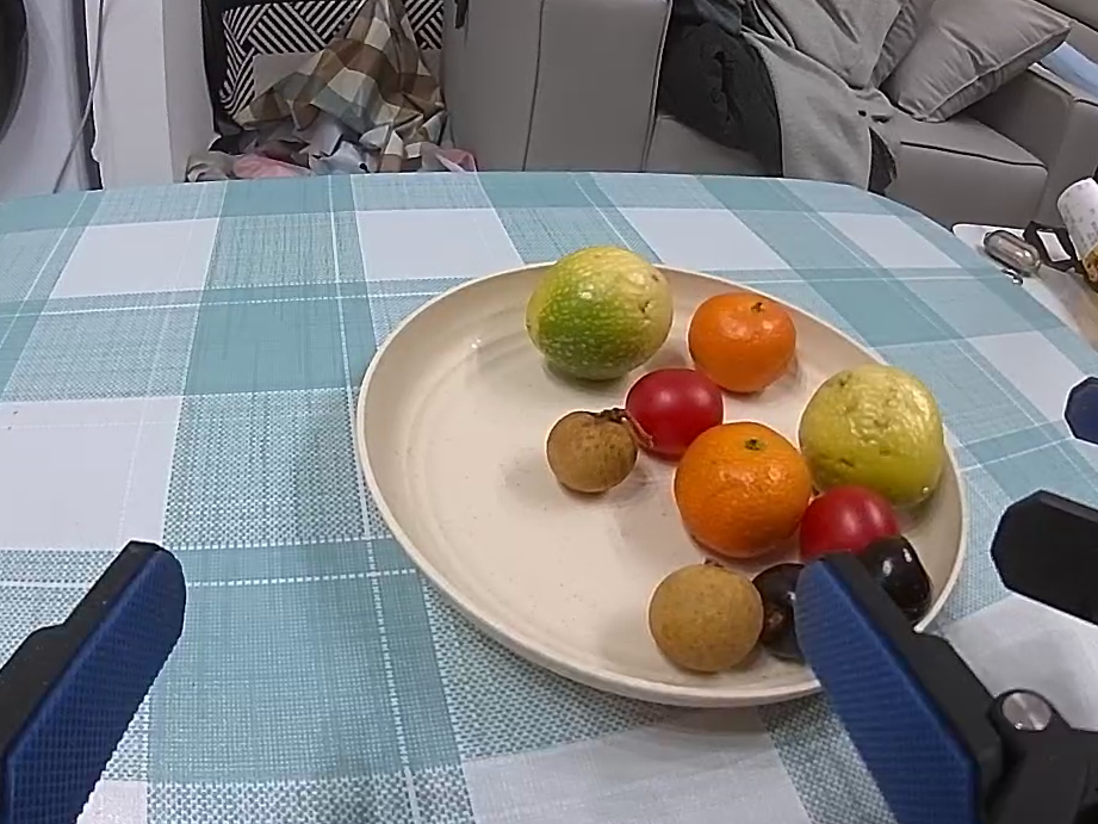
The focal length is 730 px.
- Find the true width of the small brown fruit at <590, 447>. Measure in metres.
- 0.027 m
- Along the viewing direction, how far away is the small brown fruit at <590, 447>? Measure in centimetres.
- 21.0 cm
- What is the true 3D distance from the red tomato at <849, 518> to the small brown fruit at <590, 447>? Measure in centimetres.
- 7.8 cm
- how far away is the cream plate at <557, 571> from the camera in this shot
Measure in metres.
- 0.195 m
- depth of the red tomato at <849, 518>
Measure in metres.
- 0.178 m
